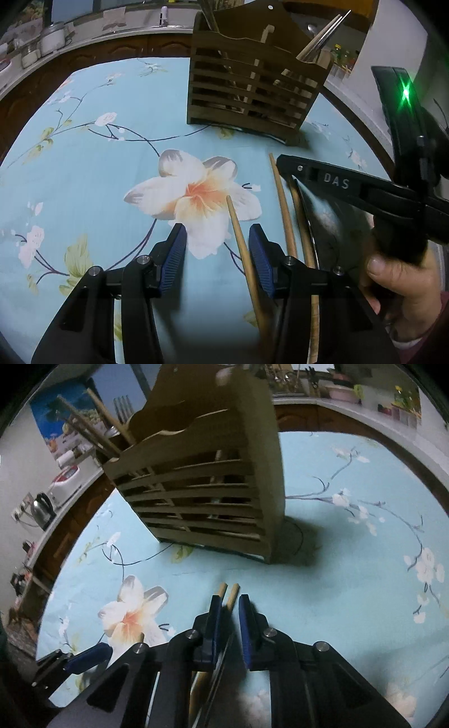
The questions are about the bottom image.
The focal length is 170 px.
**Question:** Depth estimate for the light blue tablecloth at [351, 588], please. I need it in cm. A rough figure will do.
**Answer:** ~11 centimeters

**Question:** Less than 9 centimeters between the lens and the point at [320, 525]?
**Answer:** no

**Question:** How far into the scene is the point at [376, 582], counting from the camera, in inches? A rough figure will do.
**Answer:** ~4 inches

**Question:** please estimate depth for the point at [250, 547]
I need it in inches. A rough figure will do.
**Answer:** ~5 inches

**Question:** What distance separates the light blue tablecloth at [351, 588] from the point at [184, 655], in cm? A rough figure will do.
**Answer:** ~12 centimeters

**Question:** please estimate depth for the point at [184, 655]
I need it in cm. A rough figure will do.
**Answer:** ~7 centimeters

